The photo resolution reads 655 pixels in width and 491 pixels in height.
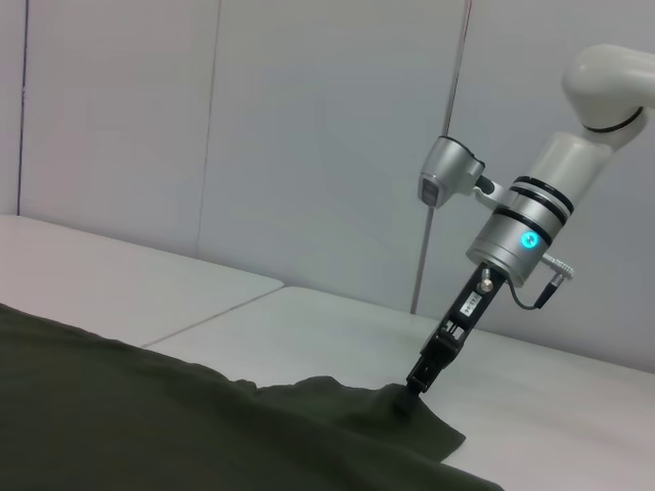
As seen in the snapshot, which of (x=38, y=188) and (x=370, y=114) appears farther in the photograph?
(x=38, y=188)

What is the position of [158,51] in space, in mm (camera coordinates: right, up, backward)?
(-248, 302, -959)

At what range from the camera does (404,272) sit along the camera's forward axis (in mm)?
859

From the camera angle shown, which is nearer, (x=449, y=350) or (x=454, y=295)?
(x=449, y=350)

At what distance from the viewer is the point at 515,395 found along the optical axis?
637 millimetres

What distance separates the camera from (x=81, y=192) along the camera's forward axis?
1.061 metres

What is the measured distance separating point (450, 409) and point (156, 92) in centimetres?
66.8

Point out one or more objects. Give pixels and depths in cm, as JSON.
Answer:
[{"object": "white wall panel", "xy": [307, 133], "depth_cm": 88.3}]

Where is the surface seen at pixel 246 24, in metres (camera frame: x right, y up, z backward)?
(-0.106, 0.321, -0.895)

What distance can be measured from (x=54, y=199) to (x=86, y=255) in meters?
0.220

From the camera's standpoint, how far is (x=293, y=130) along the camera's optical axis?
892mm

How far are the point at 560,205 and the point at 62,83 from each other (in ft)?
2.778

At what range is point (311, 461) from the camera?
44.5cm

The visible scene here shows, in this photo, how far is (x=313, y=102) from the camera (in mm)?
873

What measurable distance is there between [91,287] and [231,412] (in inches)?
14.52

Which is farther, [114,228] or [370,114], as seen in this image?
[114,228]

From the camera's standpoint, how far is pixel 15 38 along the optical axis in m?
1.036

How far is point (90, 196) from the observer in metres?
1.055
